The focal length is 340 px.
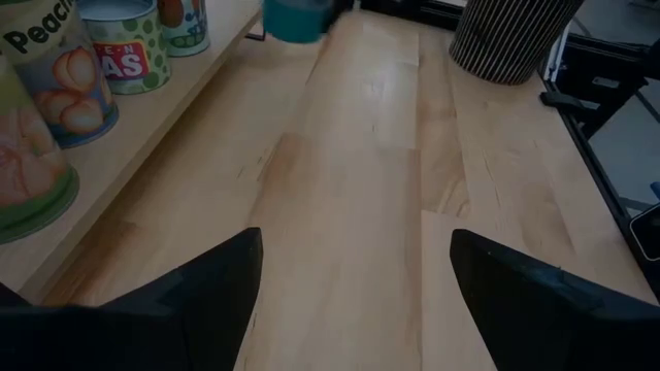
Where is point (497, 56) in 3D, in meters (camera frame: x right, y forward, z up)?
(0.232, 0.464, 0.186)

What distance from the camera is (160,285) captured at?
6.5cm

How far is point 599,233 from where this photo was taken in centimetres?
31.5

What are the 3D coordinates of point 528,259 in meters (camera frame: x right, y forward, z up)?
(0.049, 0.082, -0.017)

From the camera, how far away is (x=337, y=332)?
0.709 ft

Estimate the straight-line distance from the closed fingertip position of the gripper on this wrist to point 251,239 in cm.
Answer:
3.7

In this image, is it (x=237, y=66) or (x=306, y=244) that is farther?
(x=237, y=66)

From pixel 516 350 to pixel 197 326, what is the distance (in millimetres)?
70

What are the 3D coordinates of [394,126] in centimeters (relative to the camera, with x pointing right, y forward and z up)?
(7.0, 37.6, 7.1)

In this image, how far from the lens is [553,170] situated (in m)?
0.370

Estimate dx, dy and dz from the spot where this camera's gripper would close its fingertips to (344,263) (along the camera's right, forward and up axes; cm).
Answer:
(0.0, 14.2, -3.7)

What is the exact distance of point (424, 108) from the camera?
412 mm

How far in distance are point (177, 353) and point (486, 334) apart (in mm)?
75

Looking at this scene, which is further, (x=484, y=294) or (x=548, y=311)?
(x=484, y=294)

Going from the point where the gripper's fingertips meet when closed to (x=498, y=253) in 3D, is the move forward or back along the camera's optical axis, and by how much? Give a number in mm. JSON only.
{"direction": "back", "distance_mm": 23}

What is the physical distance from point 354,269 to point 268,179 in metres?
0.108

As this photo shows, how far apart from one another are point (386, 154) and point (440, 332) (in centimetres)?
17.7

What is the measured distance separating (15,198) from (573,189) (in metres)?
0.456

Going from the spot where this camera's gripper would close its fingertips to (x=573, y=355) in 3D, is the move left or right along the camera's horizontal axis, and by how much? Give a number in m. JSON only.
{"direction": "right", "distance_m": 0.034}

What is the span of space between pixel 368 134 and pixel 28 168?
27.6 centimetres

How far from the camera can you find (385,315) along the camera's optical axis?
22.9 cm

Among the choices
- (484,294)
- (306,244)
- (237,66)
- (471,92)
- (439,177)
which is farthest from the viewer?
(471,92)

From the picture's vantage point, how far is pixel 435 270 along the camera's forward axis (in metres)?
0.260

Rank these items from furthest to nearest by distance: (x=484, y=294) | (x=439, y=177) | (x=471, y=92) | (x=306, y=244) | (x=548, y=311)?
(x=471, y=92) → (x=439, y=177) → (x=306, y=244) → (x=484, y=294) → (x=548, y=311)

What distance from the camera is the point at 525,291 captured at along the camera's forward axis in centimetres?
7.3

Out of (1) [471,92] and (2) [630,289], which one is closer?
(2) [630,289]

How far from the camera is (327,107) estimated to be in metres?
0.378
